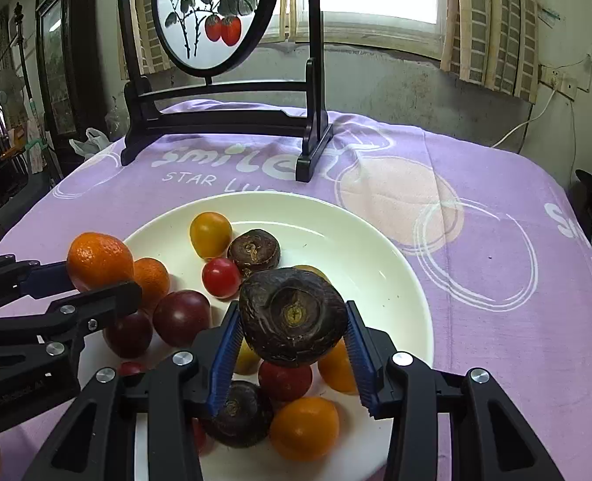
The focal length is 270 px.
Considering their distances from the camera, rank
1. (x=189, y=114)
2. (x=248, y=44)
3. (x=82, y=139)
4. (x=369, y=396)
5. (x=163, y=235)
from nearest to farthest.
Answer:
(x=369, y=396) → (x=163, y=235) → (x=248, y=44) → (x=189, y=114) → (x=82, y=139)

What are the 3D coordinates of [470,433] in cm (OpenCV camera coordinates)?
(4.7, 5.2, 4.7)

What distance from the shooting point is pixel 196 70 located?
1.135 ft

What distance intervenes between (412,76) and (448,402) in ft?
3.23

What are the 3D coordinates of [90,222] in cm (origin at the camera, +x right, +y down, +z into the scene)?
(-27.5, -2.3, 28.6)

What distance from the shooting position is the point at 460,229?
24.6cm

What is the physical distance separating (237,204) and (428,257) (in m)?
0.19

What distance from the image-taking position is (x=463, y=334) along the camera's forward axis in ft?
0.56

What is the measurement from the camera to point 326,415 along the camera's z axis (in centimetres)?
11.4

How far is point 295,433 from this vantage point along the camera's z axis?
108 mm

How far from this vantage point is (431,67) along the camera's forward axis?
69.4 centimetres

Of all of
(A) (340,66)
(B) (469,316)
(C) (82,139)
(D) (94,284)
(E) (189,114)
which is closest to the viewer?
(D) (94,284)

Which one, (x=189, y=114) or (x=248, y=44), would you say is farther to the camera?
(x=189, y=114)

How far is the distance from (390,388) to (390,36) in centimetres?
99.7

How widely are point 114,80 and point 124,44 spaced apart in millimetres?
1151

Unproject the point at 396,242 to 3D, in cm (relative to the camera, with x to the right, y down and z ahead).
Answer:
(9.6, 0.2, 24.6)

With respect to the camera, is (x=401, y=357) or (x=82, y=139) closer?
(x=401, y=357)

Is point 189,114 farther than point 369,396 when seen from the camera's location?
Yes

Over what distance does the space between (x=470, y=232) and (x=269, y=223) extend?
0.21 metres

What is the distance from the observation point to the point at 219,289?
18.9 cm

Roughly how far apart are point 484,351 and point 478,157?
32.9 cm

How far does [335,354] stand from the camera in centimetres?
14.0

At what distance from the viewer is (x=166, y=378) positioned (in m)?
0.07
